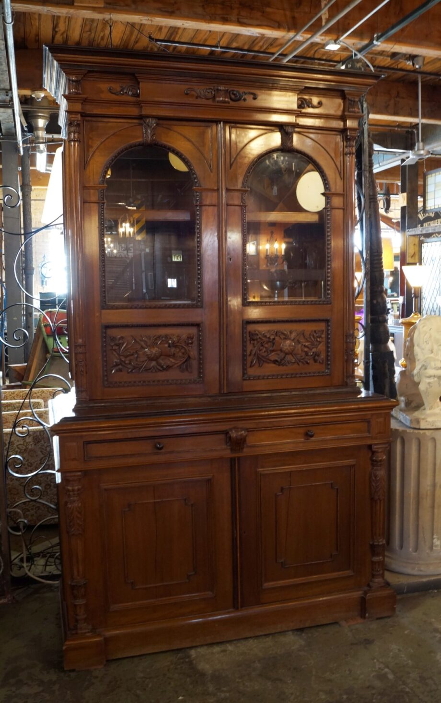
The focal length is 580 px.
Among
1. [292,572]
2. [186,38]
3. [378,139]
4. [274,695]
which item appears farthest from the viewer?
[378,139]

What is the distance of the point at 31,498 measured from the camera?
270 centimetres

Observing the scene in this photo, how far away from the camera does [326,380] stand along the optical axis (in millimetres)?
2432

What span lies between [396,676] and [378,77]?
7.50 feet

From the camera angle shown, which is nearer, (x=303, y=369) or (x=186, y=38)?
(x=303, y=369)

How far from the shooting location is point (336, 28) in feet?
12.1

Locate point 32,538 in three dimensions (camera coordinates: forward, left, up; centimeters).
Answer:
(315, 102, -101)

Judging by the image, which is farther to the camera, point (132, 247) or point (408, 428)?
point (408, 428)

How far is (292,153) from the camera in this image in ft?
7.72

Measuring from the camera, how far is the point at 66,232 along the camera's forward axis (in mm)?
2123

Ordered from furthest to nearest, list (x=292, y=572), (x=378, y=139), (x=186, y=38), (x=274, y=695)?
(x=378, y=139), (x=186, y=38), (x=292, y=572), (x=274, y=695)

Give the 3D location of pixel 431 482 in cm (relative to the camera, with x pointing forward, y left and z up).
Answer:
(264, -96, -59)

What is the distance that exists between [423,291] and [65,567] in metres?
7.45

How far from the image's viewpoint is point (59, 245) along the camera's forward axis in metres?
9.28

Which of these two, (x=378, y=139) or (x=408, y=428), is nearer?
(x=408, y=428)

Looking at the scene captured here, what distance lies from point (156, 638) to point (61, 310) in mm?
5261

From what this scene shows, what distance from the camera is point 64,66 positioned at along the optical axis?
203 cm

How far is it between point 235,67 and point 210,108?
173 mm

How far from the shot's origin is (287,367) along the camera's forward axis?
94.0 inches

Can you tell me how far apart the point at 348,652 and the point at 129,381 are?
4.31 ft

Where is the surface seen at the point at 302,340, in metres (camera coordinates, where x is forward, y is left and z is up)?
(2.39, -0.34, 0.05)

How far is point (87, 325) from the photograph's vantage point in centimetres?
216

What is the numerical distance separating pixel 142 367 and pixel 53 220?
1.04 metres
